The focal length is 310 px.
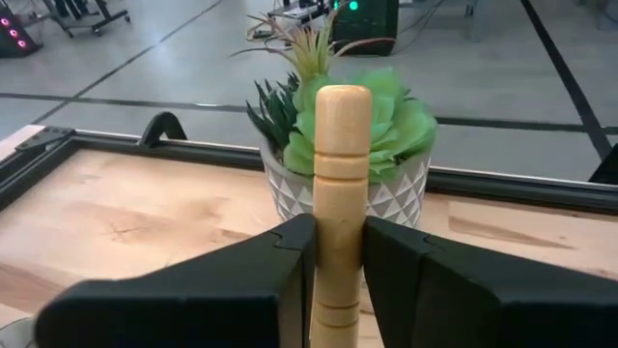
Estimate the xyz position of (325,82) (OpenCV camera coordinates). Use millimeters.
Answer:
(11, -64, 216)

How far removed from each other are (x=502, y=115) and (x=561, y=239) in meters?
1.830

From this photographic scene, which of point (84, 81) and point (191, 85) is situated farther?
point (84, 81)

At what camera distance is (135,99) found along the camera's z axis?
263.5 centimetres

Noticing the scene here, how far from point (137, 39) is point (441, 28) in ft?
11.318

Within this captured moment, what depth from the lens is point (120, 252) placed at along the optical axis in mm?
339

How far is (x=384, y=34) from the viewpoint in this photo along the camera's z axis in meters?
2.543

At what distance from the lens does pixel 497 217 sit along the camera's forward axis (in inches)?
12.38

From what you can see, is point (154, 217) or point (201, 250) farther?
point (154, 217)

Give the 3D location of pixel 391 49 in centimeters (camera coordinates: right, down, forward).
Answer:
(69.9, -107.8, 266.8)

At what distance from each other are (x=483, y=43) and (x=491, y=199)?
9.151 ft

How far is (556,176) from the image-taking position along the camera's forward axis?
4.669 ft

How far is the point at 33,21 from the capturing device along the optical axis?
13.219ft

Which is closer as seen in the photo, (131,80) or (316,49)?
(316,49)

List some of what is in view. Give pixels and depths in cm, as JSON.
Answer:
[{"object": "wooden handle", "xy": [340, 209], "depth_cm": 9.4}]

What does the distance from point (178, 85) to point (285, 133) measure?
2848 millimetres

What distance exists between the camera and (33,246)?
0.361 m

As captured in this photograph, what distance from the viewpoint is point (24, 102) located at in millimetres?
2781
